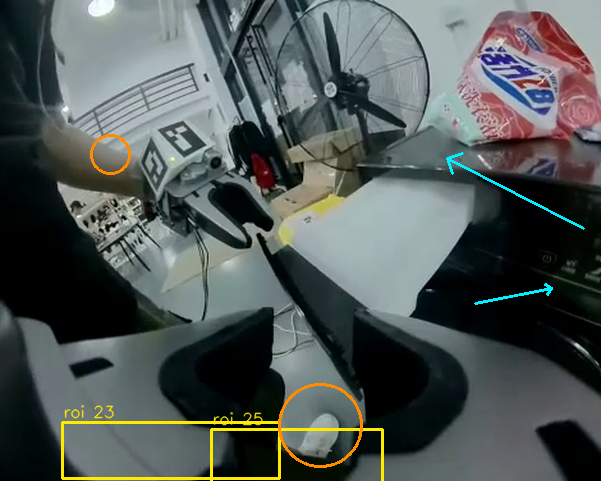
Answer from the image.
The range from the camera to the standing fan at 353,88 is 66 centimeters.
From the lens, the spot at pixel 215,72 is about 297 centimeters away.
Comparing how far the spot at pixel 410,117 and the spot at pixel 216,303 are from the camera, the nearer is the spot at pixel 410,117.
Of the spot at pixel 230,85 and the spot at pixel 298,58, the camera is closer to the spot at pixel 298,58.
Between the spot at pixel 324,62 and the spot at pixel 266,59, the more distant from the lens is the spot at pixel 266,59.
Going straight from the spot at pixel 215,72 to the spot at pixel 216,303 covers 434 centimeters.
